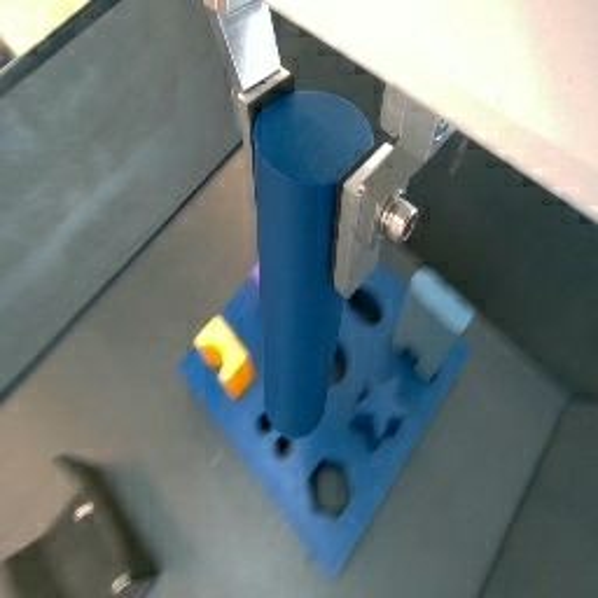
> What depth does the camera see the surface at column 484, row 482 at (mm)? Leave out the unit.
392
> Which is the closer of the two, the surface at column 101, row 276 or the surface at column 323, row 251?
surface at column 323, row 251
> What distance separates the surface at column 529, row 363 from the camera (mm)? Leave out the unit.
429
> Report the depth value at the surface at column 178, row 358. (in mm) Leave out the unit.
468
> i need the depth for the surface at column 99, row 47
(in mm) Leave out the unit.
480
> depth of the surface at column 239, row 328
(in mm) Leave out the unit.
420
